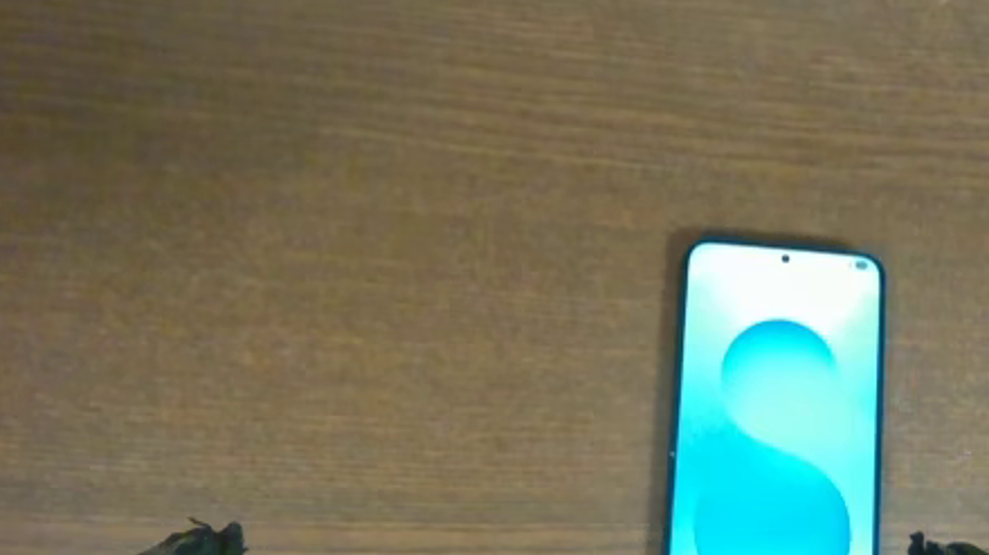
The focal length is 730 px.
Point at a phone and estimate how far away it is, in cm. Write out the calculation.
Location: (769, 544)
Edge pixels: (670, 463), (876, 475)
Apparent size = √((876 - 670)² + (475 - 463)²) = 206 px
True size ≈ 7.5 cm
Depth = focal length · true size / apparent size = 730 · 7.5 / 206 = 26.6 cm
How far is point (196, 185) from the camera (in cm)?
27.3
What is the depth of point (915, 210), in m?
0.289
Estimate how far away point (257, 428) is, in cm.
26.1
